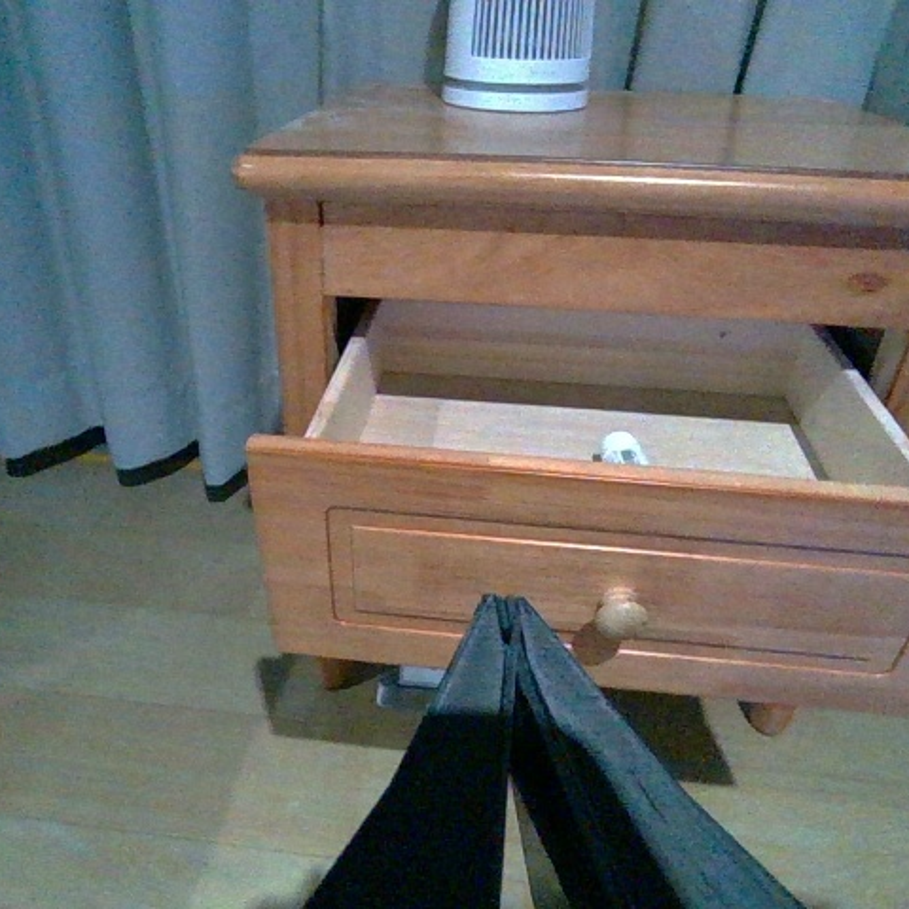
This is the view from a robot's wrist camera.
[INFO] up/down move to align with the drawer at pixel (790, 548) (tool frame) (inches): down by 6
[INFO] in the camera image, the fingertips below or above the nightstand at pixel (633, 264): below
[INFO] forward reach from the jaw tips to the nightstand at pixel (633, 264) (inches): 15
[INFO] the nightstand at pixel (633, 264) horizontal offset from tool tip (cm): right by 12
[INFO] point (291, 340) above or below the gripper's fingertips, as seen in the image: above
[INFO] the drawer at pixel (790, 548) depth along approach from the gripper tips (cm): 21
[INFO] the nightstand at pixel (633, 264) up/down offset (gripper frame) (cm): down by 5
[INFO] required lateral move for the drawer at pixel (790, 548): right
